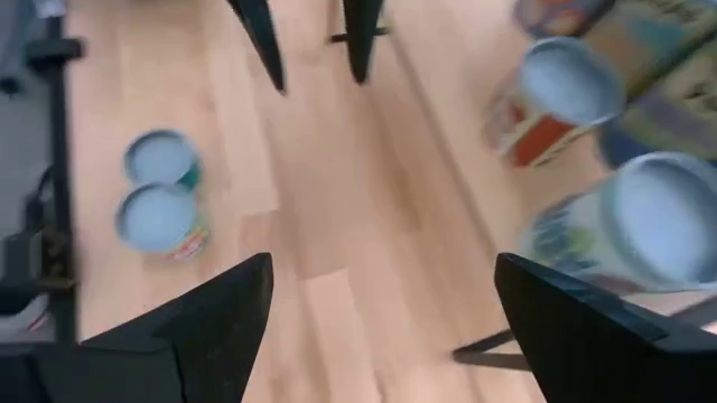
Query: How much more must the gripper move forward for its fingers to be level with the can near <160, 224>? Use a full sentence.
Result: The approach depth from the fingertips to the can near <160, 224> is about 0.19 metres.
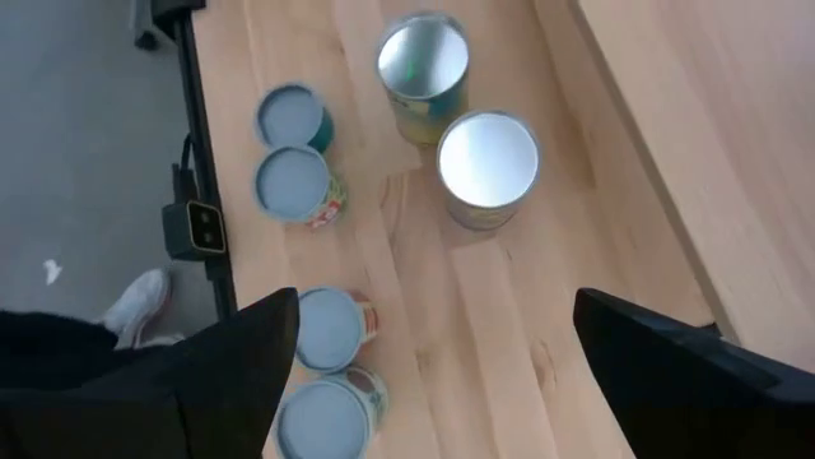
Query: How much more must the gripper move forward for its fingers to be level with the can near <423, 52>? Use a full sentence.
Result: The approach depth from the fingertips to the can near <423, 52> is about 0.22 metres.
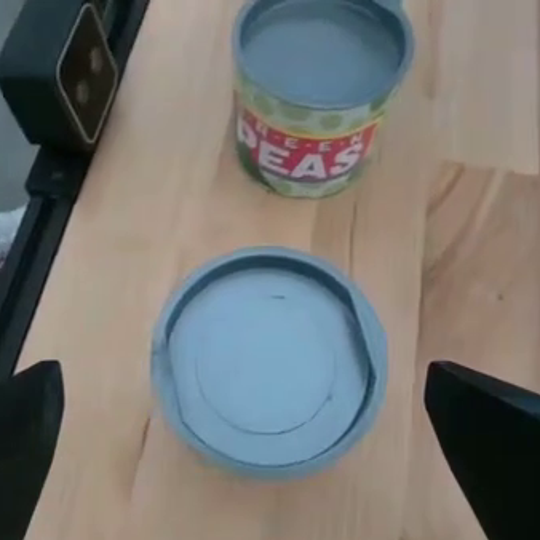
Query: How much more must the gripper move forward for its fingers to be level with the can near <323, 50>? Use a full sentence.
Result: The approach depth from the fingertips to the can near <323, 50> is about 0.11 metres.
